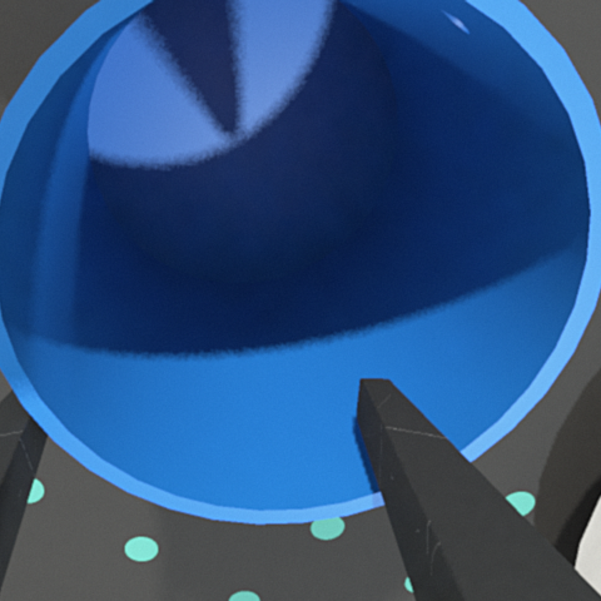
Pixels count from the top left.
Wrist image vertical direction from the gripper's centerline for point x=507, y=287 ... up
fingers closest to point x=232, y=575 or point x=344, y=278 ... point x=344, y=278
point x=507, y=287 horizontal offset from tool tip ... right 52 mm
